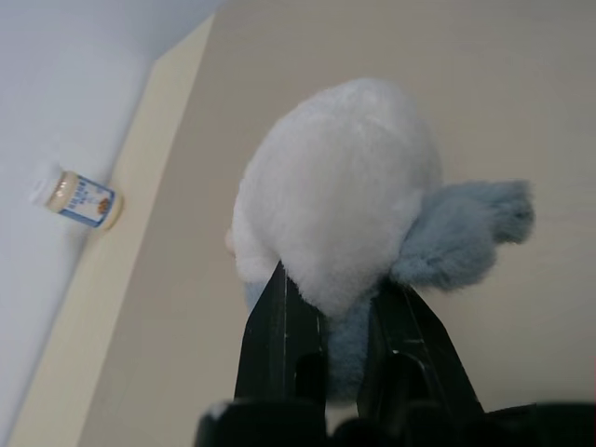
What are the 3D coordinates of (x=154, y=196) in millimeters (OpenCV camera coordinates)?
(-174, -35, 444)

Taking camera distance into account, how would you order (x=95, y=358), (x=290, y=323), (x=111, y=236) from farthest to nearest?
(x=111, y=236)
(x=95, y=358)
(x=290, y=323)

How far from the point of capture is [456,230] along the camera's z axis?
0.216 feet

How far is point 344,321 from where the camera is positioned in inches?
2.66

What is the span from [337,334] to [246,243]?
4.1 centimetres

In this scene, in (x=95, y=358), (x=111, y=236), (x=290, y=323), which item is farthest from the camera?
(x=111, y=236)

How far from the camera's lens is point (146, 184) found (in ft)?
1.559

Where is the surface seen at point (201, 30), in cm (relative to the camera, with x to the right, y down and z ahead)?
(-15.2, -30.9, 57.6)

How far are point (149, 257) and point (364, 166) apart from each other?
36.4 centimetres

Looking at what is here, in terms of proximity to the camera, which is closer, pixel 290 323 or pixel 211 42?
pixel 290 323

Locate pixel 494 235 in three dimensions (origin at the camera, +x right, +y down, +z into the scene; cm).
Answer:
(3.6, 0.2, 6.7)

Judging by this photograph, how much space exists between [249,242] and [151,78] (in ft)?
2.220

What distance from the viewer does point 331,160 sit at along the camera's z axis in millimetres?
72

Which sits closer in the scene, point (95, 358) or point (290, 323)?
point (290, 323)

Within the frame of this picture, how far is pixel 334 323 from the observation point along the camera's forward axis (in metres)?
0.067

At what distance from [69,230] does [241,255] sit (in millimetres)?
553

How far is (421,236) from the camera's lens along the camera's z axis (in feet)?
0.223

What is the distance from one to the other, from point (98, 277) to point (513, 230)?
0.503 m

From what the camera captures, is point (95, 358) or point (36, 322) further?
point (36, 322)

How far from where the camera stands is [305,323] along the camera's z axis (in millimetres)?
63

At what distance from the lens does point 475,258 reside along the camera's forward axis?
6.5 centimetres

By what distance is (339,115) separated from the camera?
3.11 inches
